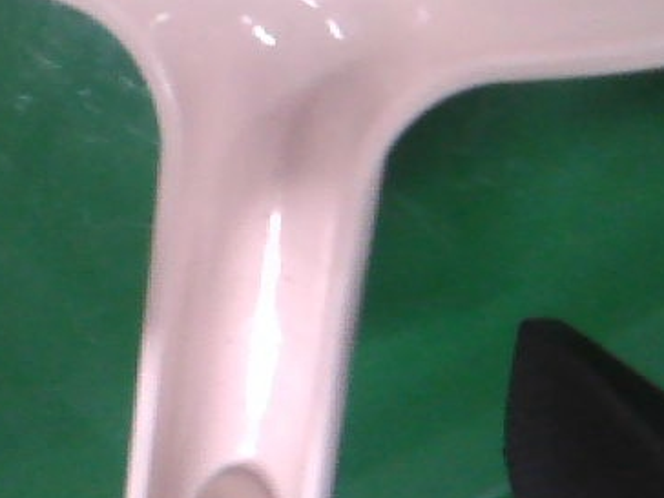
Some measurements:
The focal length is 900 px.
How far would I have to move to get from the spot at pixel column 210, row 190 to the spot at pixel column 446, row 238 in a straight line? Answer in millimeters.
99
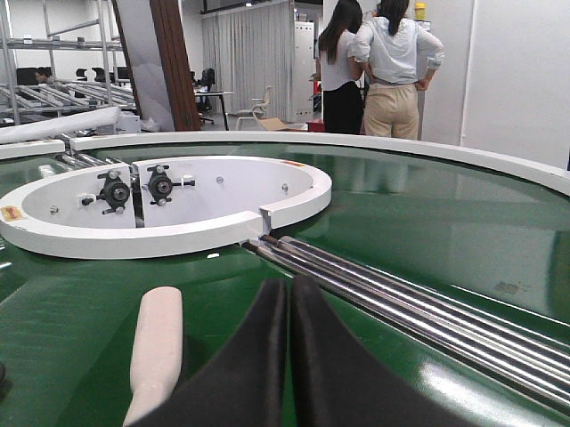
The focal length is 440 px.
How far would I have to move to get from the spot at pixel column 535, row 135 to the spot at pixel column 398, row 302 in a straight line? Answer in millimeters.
2892
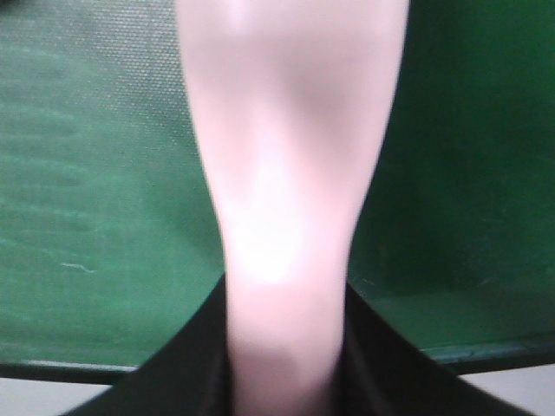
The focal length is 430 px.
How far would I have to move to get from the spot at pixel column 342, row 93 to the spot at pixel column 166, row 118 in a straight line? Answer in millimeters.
92
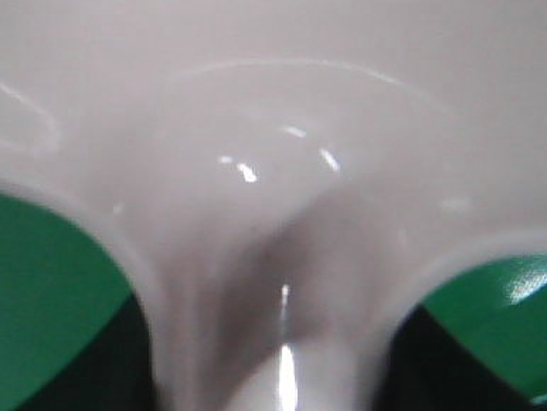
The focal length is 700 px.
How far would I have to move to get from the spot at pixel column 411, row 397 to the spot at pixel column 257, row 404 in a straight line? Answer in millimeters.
33
